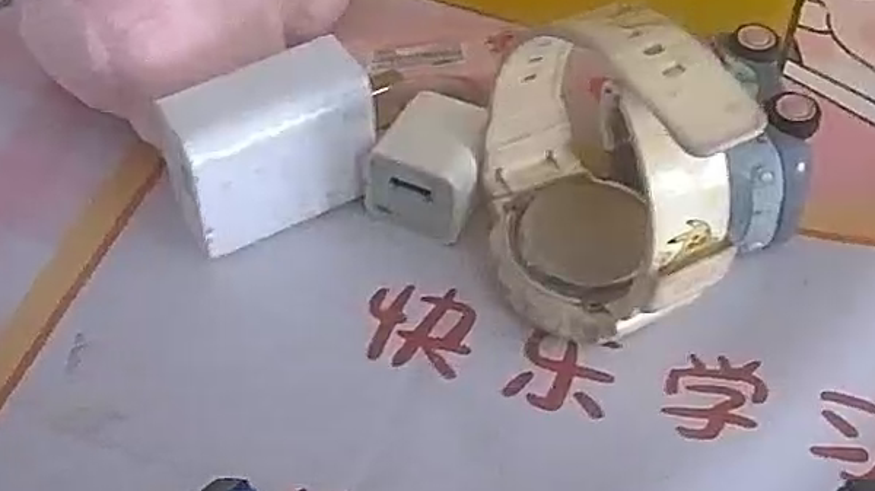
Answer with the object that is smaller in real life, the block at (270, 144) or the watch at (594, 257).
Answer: the block
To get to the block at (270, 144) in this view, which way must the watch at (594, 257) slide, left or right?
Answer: left
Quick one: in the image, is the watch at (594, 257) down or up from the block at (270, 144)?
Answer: down
